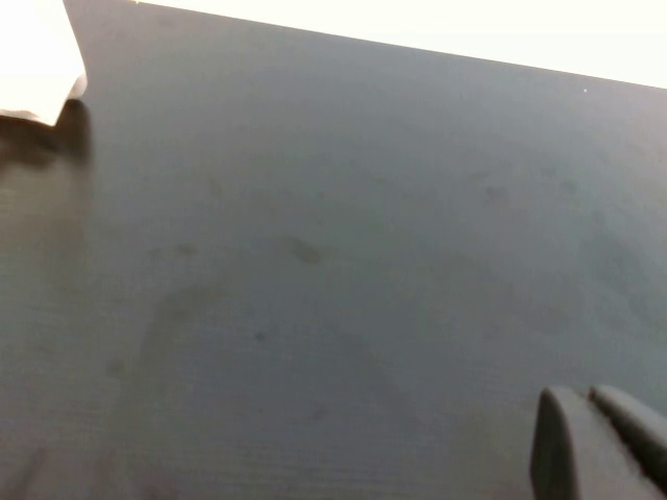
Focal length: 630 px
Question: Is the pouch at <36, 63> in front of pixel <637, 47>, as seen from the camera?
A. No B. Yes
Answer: B. Yes

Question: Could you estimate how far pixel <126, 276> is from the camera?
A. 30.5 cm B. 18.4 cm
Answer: A. 30.5 cm

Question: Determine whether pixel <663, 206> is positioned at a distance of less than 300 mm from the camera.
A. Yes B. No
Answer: B. No

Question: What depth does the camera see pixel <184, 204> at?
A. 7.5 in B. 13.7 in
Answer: B. 13.7 in

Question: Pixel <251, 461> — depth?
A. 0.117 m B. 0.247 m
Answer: B. 0.247 m

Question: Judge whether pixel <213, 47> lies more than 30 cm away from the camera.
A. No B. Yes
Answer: B. Yes

